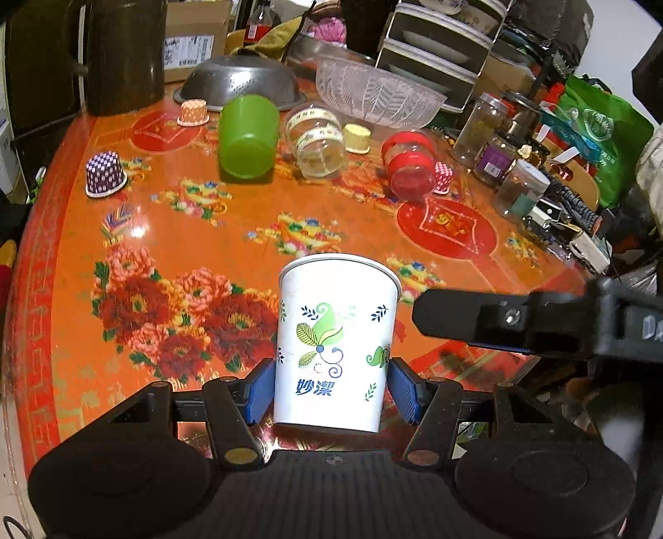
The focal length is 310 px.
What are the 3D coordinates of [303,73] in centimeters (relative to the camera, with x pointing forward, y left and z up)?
(60.5, 6.6, 52.9)

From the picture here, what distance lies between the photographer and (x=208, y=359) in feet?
0.588

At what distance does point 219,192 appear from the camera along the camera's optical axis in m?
0.276

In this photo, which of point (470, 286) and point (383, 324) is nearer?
point (383, 324)

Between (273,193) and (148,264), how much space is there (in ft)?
0.471

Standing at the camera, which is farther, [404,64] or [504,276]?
[404,64]

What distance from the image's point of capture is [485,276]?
30.3 cm

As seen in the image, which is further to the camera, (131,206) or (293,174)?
(293,174)

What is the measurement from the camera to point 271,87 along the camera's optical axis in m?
0.421

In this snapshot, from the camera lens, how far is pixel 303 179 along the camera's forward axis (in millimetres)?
323

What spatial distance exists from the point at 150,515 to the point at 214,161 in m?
0.346

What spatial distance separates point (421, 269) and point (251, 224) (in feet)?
0.523

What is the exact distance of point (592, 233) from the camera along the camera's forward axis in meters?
0.417

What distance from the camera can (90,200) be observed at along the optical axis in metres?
0.229

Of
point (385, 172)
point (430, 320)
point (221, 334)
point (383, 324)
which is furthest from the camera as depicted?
point (385, 172)

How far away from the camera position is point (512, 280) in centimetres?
31.5

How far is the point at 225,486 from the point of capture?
0.160 ft

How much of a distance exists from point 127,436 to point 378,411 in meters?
0.105

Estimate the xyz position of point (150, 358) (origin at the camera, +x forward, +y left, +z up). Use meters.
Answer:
(0.167, 0.114, -0.041)

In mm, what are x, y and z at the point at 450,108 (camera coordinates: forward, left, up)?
(555, -263, 407)

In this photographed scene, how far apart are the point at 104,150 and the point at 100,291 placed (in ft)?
0.792

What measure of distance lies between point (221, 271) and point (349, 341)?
0.443 feet

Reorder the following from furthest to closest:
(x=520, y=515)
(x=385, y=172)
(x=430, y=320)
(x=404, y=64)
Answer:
(x=404, y=64) → (x=385, y=172) → (x=430, y=320) → (x=520, y=515)
